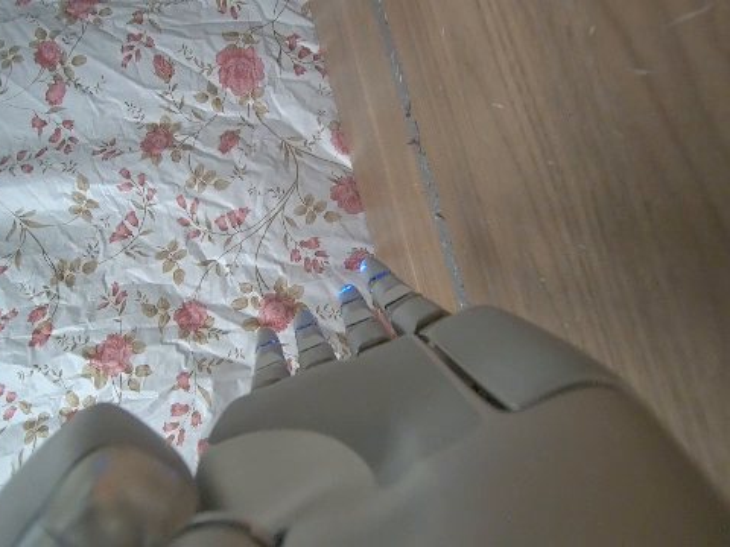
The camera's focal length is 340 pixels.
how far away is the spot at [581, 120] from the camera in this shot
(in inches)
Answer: The spot at [581, 120] sits about 5.6 in away.
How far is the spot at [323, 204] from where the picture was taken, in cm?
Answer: Approximately 53.7 cm.
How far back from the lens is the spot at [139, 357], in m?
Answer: Somewhere near 0.435 m.
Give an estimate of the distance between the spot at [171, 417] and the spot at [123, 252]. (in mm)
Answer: It's about 246 mm.
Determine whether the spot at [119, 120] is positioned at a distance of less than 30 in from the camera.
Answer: yep
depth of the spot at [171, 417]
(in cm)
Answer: Somewhere near 42.8 cm.
